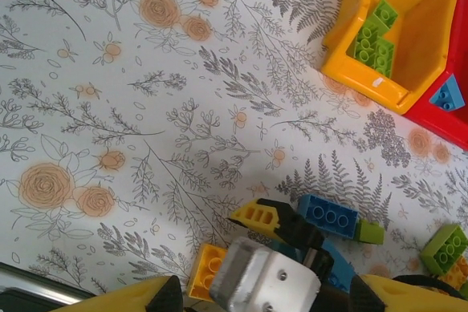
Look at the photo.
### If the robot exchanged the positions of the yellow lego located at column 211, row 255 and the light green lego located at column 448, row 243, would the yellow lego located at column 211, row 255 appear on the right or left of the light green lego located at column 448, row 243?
right

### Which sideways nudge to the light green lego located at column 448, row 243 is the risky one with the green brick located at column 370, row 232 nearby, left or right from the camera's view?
left

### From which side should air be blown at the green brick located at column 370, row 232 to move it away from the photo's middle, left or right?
left

